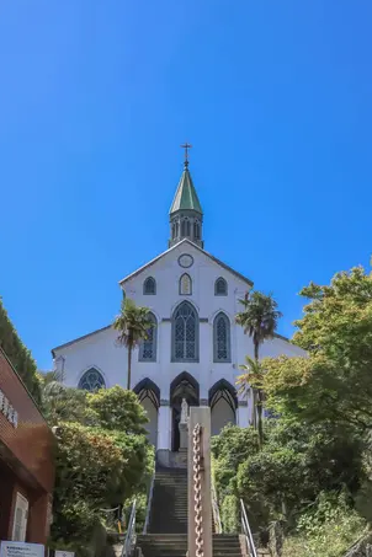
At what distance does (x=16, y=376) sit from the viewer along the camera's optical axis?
12.6 meters

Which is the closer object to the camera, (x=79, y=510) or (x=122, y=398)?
(x=79, y=510)

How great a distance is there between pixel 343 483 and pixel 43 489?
316 inches

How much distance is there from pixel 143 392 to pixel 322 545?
99.3 feet

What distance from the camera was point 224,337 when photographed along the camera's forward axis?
45.4m

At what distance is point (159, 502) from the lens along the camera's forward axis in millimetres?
26521

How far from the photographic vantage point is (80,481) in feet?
55.1

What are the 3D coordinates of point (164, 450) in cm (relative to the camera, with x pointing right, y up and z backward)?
(-114, -918, -3885)

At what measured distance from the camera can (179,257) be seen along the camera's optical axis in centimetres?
4794

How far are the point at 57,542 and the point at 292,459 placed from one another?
730 centimetres

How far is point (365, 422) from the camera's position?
1729 centimetres

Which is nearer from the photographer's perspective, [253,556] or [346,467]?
[253,556]

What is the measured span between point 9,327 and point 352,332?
6664 mm

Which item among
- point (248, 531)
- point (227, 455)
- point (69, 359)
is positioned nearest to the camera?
point (248, 531)

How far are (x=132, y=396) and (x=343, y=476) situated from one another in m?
16.2

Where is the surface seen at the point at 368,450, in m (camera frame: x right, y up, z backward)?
(5.18, -4.88, -20.51)

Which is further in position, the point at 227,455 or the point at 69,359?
the point at 69,359

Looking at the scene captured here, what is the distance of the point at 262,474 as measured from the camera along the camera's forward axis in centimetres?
2015

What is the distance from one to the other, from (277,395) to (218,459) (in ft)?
42.7

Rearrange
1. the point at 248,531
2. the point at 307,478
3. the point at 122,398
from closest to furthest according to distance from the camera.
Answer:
the point at 248,531
the point at 307,478
the point at 122,398

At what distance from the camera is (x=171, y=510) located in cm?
2543

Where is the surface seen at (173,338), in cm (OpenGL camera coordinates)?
(-80, -377, -4533)

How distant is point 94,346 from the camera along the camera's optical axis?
44875 mm
